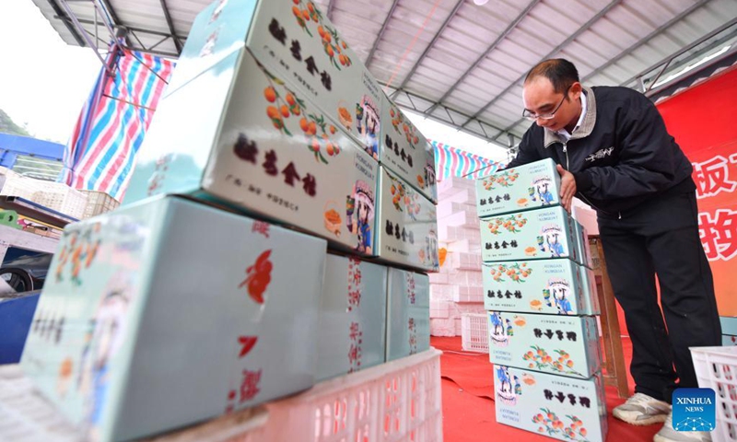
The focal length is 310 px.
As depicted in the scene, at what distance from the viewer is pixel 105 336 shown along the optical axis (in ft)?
1.00

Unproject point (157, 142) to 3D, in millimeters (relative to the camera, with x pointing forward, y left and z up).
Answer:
(484, 325, 122)

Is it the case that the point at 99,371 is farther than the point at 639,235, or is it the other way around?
the point at 639,235

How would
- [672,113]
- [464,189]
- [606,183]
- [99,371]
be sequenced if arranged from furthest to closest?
[464,189] > [672,113] > [606,183] > [99,371]

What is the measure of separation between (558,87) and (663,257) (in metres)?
0.68

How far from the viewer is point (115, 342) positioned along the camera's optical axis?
29 cm

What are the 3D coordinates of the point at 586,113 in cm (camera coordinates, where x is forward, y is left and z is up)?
(117, -81, 40)

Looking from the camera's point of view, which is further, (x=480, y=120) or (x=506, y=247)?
(x=480, y=120)

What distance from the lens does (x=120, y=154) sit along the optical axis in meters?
2.97

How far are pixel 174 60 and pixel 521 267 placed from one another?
5043mm

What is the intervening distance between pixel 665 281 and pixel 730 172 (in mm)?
2024

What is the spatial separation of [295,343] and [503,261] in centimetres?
108

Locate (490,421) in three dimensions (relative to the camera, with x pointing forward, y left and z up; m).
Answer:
(1.17, -0.45, -0.75)

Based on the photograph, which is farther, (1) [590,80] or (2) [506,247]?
(1) [590,80]

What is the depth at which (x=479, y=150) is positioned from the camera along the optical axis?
274 inches

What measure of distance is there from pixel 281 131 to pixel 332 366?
0.39 m

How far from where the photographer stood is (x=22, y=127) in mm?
10969

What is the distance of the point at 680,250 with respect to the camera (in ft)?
3.37

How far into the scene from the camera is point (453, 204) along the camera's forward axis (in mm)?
3725

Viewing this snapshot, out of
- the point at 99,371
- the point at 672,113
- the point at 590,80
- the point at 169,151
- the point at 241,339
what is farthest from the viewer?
the point at 590,80

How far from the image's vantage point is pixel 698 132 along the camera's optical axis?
244cm

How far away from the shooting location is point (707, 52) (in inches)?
158

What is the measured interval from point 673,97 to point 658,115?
2.28 metres
